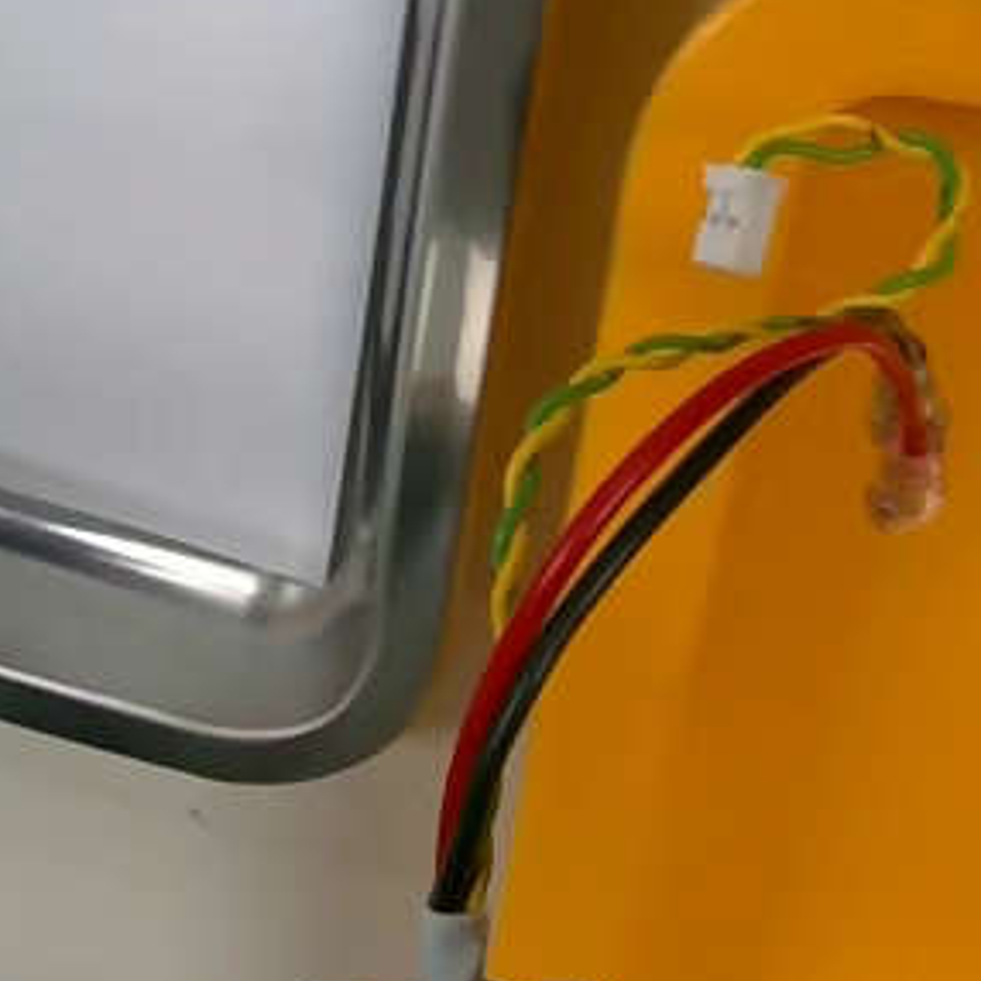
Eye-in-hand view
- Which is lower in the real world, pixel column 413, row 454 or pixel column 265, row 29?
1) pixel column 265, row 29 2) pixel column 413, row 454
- 1
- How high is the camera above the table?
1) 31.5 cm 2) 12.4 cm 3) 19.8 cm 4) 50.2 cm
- 3
